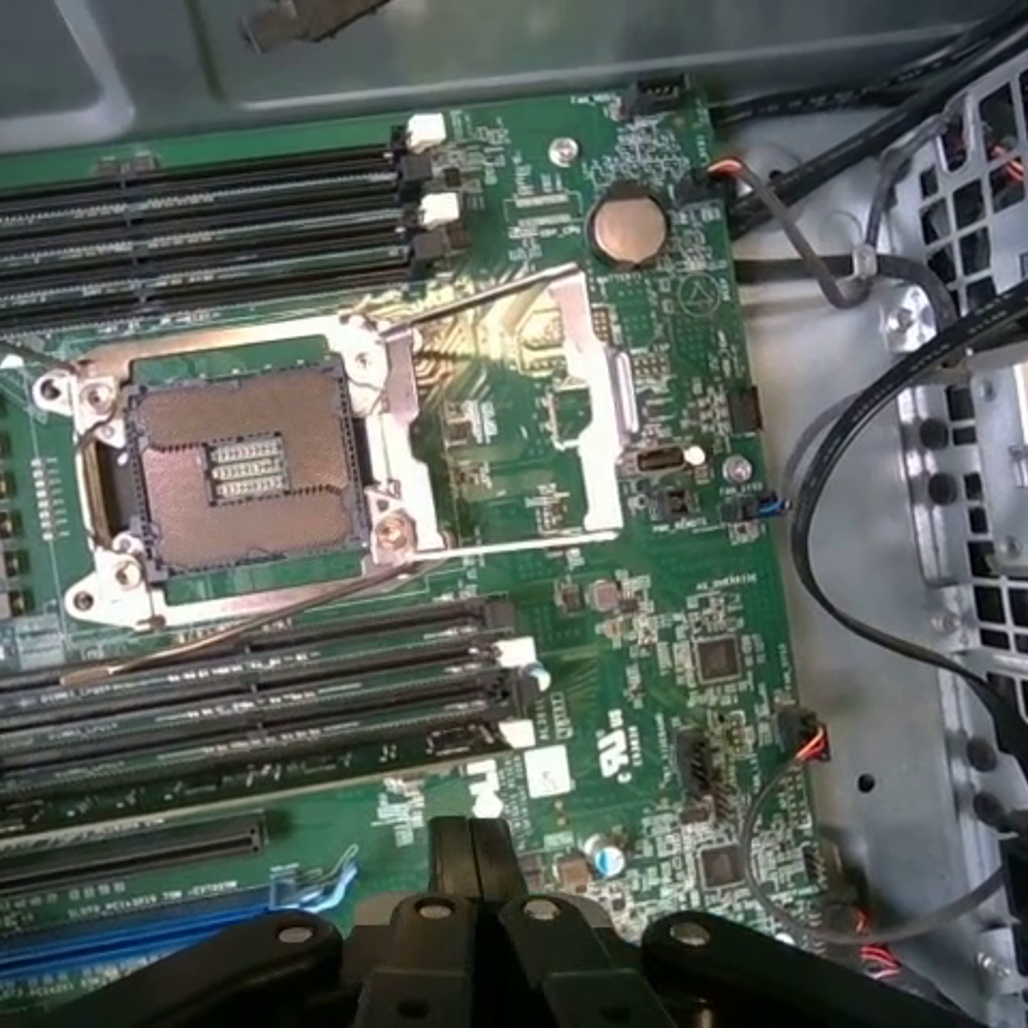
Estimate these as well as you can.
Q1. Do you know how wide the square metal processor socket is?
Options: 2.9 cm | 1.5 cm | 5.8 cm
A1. 5.8 cm

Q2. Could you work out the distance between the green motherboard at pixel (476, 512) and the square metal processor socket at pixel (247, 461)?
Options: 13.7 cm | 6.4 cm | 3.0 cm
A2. 6.4 cm

